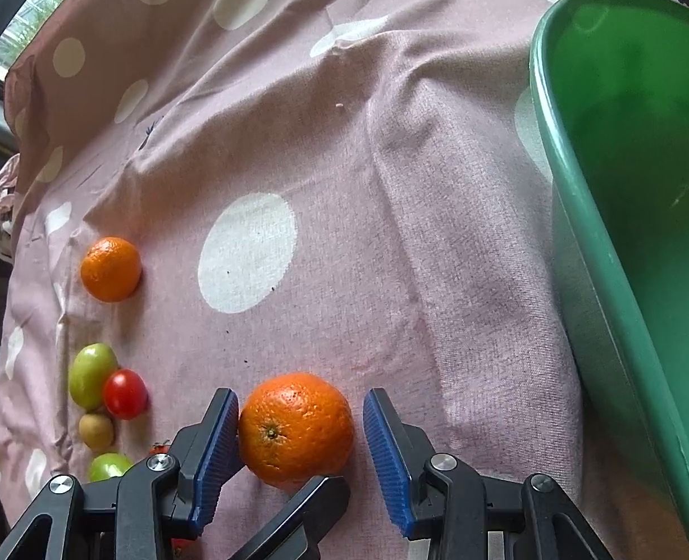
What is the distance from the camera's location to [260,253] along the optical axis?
7.09 inches

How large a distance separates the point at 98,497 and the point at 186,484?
0.023 metres

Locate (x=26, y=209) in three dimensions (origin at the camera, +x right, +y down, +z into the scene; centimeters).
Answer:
(-51.9, -13.5, 38.5)

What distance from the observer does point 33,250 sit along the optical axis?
0.336 metres

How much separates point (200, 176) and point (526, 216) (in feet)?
0.621

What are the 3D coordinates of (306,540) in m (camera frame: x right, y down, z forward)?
(-0.008, 0.070, 0.074)

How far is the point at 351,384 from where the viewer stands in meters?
0.136

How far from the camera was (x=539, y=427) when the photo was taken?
0.257 ft

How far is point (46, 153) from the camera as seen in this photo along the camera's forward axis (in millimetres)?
394

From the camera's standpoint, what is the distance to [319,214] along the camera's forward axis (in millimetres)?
173

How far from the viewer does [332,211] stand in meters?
0.170

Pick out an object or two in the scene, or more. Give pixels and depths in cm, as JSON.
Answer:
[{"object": "green bowl", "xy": [584, 260], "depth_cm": 5.0}]

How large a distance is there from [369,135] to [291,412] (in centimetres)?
12.5

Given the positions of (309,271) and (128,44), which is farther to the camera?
(128,44)

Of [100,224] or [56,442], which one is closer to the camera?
[56,442]

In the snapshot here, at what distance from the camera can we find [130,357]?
0.195 meters

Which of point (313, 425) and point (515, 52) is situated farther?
point (515, 52)

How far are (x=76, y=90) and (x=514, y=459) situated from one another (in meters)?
0.635
